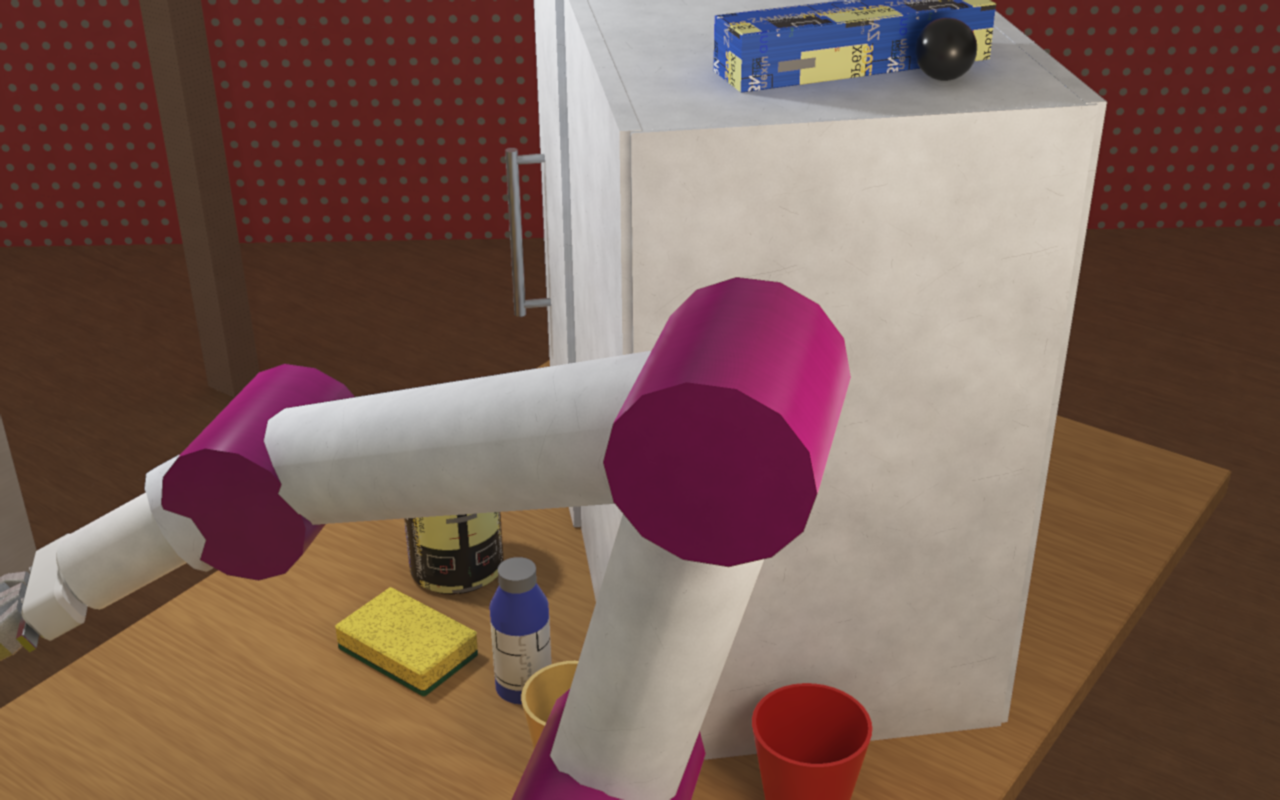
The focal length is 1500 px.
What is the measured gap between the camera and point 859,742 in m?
1.106

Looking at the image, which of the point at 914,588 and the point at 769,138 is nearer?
the point at 769,138

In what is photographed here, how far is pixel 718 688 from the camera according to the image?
3.729 ft

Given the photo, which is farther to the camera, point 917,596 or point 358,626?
point 358,626

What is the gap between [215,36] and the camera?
3816mm

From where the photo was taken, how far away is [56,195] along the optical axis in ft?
13.213

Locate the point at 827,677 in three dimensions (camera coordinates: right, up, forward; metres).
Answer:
(0.144, -0.213, 1.148)

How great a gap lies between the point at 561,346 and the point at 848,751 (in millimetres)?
466

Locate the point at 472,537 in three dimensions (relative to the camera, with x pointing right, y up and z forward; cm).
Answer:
(-14.8, -12.1, 132.0)

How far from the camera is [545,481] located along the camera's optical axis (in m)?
0.770

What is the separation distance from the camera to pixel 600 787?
0.823m

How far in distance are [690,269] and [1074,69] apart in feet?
10.692

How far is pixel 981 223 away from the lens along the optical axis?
96.6 cm

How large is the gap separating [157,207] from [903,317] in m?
3.431

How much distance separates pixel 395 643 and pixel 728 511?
0.636m

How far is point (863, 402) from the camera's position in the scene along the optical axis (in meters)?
1.023

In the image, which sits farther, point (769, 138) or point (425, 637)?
point (425, 637)
